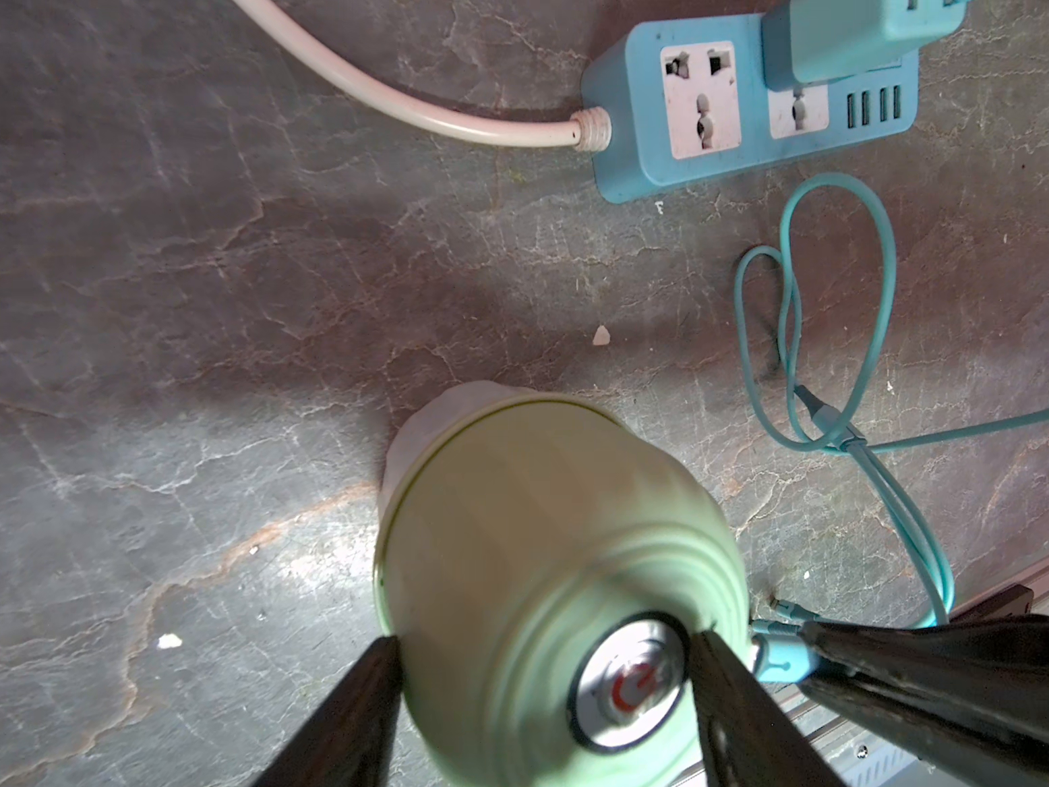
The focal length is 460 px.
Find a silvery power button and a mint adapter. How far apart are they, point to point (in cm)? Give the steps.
Silvery power button: pixel (627, 688), depth ≈ 8.8 cm
Mint adapter: pixel (863, 34), depth ≈ 14.2 cm
Difference across the image ≈ 18.0 cm
Depth difference = 14.2 − 8.8 = 5.4 cm
Total distance = √(difference across the image² + depth difference²) = √(18.0² + 5.4²) = 18.8 cm
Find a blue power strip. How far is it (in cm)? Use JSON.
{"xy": [632, 181], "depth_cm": 17.0}
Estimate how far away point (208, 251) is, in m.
0.141
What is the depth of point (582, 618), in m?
0.081
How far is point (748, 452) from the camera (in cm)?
25.3
